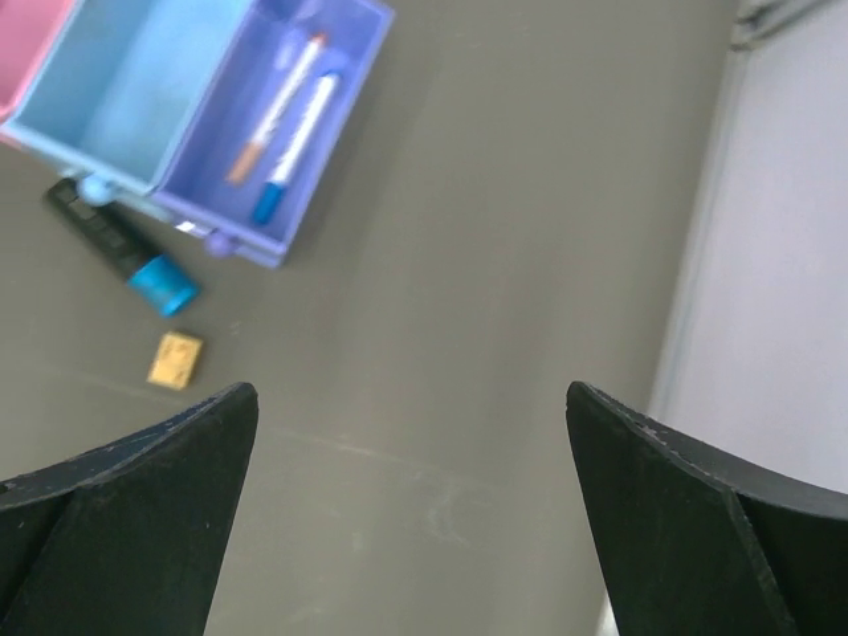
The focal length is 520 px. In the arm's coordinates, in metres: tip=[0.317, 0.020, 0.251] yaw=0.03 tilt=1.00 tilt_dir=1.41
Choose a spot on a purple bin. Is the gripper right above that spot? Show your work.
Purple bin: pixel (285, 113)
Where the gripper would land: (321, 380)
Offset right in the picture ≈ -0.031 m
Offset up in the picture ≈ 0.187 m
Picture right, in the arm's axes = (cos(yaw), sin(yaw)) = (cos(0.03), sin(0.03)) = (1.000, 0.030)
Picture up, in the arm's axes = (-sin(yaw), cos(yaw)) = (-0.030, 1.000)
Move = offset right × picture right + offset up × picture up = -0.031 × (1.000, 0.030) + 0.187 × (-0.030, 1.000) = (-0.037, 0.186) m
Goal = tip + move = (0.317, 0.020) + (-0.037, 0.186) = (0.280, 0.206) m
Distance to move = √((-0.037)² + 0.186²) = 0.190 m
Lined up (within 0.02 m)? 0.190 ≥ 0.02, so no
